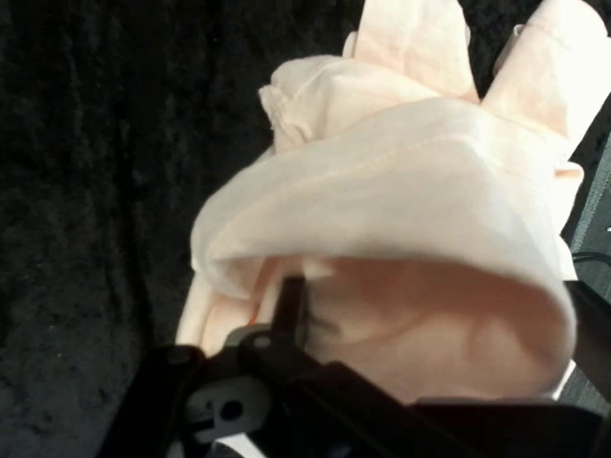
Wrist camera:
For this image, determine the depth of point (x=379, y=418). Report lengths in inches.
3.2 in
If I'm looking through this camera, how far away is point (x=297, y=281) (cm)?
15.2 cm
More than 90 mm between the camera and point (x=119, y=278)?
yes
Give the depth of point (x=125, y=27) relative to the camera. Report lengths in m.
0.183 m
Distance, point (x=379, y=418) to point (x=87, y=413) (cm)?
16.2 cm
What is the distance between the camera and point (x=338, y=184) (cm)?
13.9 cm
